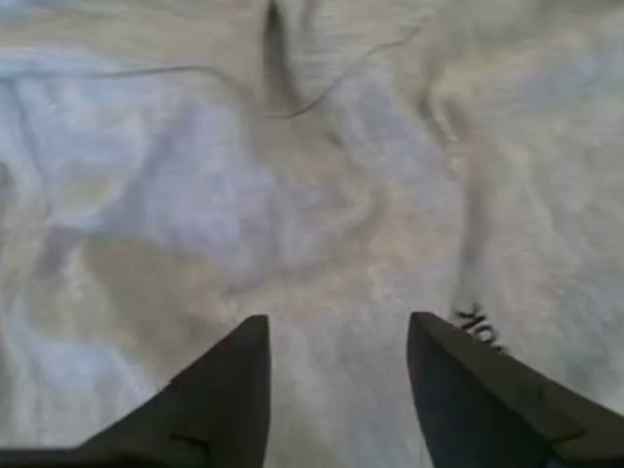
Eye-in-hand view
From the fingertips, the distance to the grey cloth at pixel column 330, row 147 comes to 0.067 meters.
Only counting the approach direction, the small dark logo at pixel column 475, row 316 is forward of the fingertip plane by 0.038 meters.
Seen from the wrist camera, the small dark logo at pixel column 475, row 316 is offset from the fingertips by 0.042 meters right.
